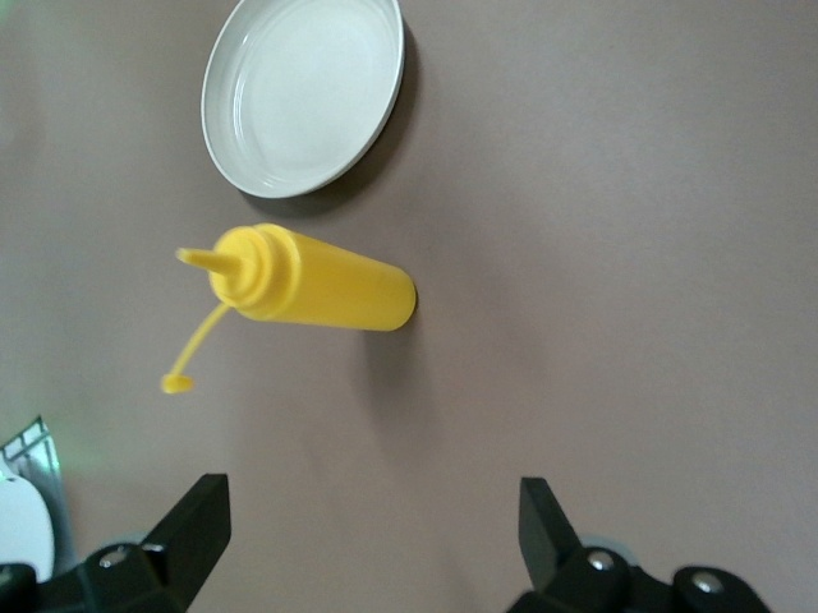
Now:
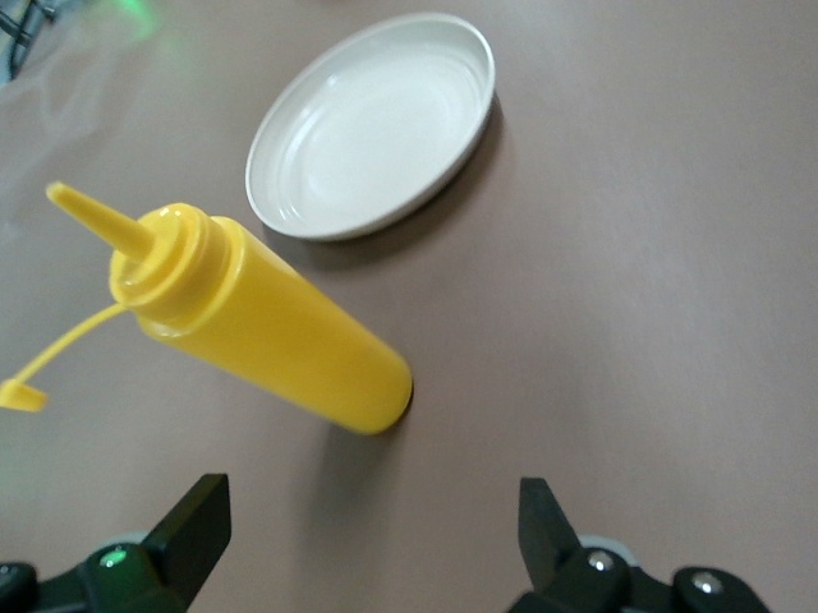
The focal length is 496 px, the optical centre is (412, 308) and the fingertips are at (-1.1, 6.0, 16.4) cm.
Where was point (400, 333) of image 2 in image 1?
[391, 250]
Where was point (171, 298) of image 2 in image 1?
[265, 294]
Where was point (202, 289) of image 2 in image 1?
[281, 281]
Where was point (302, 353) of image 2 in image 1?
[346, 295]
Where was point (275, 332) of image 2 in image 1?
[328, 289]
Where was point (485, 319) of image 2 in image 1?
[452, 223]
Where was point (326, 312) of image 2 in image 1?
[351, 262]
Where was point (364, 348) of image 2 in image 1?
[379, 274]
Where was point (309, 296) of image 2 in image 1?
[339, 256]
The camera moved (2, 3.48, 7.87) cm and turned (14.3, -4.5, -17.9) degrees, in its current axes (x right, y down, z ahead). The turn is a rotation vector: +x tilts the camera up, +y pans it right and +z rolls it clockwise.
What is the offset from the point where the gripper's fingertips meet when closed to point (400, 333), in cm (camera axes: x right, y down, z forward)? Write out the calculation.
In image 1: (391, 250)
Lens distortion: small
Without the rotation = (391, 250) rotated by (-14.3, 4.5, 17.9) degrees = (429, 375)
Shift in y = 375 − 333 = 42 px
Pixels from centre = 375 − 308 = 67 px
Depth = (focal length × move down − pixels from centre × move ahead) ÷ shift = (496 × 3.48 − 67 × 7.87) ÷ 42 = (1726.08 − 527.29) ÷ 42 = 1198.79 ÷ 42 = 28.5 cm
Right of the camera = (x − centre x) × depth ÷ focal length = (400 − 412) × 28.5 ÷ 496 = -0.7 cm
Down from the camera = (y − centre y) × depth ÷ focal length = (333 − 308) × 28.5 ÷ 496 = 1.4 cm
From the fingertips = (right, down, depth) − fingertips = (-0.7, 1.4, 28.5) − (-1.1, 6.0, 16.4) = (0.4, -4.6, 12.1) cm
If I closed now, would that point be between the fingertips? no
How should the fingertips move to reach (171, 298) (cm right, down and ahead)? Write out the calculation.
In image 1: (265, 294)
Lens distortion: small
Without the rotation = (265, 294) rotated by (-14.3, 4.5, 17.9) degrees = (297, 378)
Shift in x = 297 − 171 = 126 px
Pixels from centre = 297 − 412 = -115 px
Depth = (focal length × move right − pixels from centre × move ahead) ÷ shift = (496 × 2 − (-115) × 7.87) ÷ 126 = (992 − (-905.05)) ÷ 126 = 1897.05 ÷ 126 = 15.1 cm
Right of the camera = (x − centre x) × depth ÷ focal length = (171 − 412) × 15.1 ÷ 496 = -7.3 cm
Down from the camera = (y − centre y) × depth ÷ focal length = (298 − 308) × 15.1 ÷ 496 = -0.3 cm
From the fingertips = (right, down, depth) − fingertips = (-7.3, -0.3, 15.1) − (-1.1, 6.0, 16.4) = (-6.2, -6.3, -1.3) cm
If I closed now, would that point be between the fingertips? no
